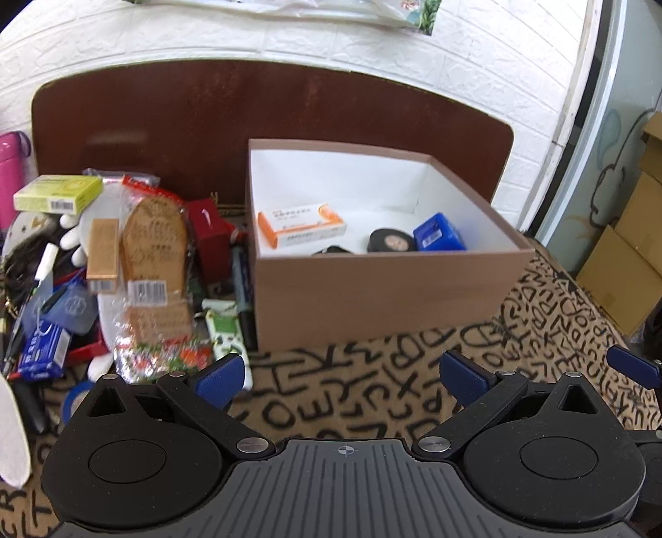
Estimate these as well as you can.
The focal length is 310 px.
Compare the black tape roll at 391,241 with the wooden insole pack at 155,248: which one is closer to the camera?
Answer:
the wooden insole pack
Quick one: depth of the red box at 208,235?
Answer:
29.5cm
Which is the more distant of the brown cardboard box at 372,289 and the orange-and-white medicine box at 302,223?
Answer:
the orange-and-white medicine box
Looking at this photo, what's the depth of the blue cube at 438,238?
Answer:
39.0cm
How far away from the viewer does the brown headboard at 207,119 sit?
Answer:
35.2cm
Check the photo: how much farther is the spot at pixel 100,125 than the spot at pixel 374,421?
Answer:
4.3cm
